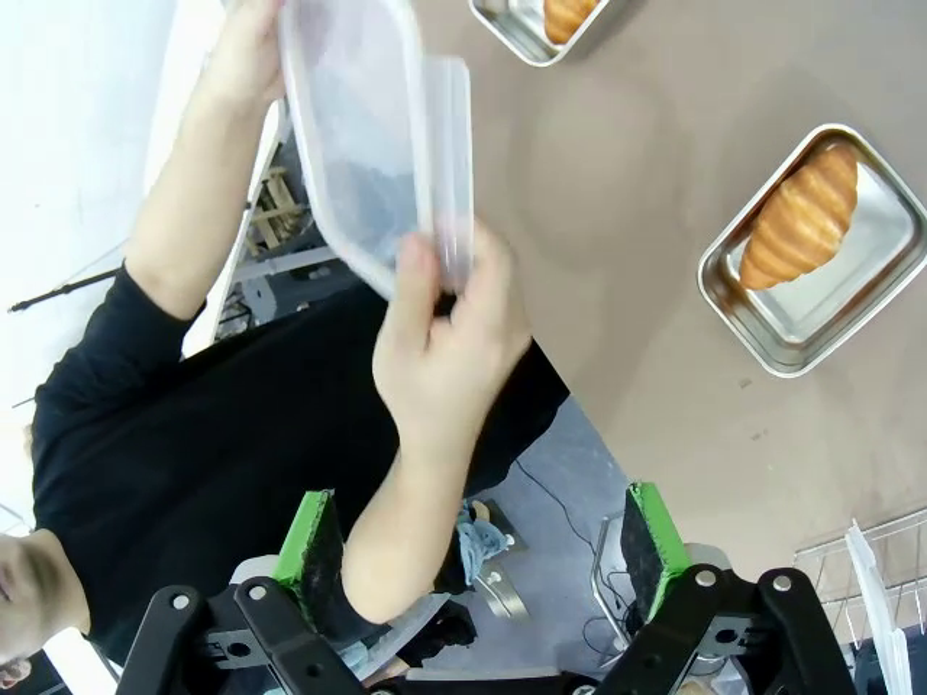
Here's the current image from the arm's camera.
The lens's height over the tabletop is 46.2 cm.
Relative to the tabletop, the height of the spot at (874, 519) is 0.0 cm.
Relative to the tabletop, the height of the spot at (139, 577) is 47.1 cm.
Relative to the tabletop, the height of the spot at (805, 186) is 4.4 cm.
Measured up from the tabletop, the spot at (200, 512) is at 38.3 cm.
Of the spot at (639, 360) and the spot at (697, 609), the spot at (639, 360) is lower.
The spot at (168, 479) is 39.6 cm above the tabletop.
